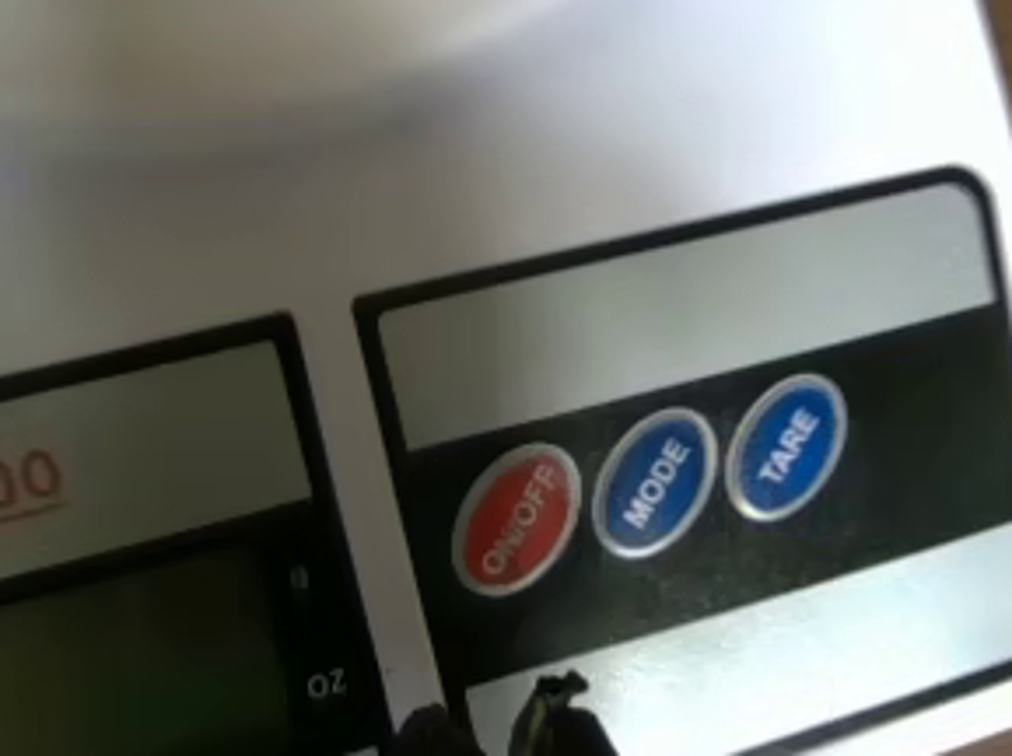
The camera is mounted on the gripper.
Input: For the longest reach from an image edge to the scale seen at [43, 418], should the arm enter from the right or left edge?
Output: right
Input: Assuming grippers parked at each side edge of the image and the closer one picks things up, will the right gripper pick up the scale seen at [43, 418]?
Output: no
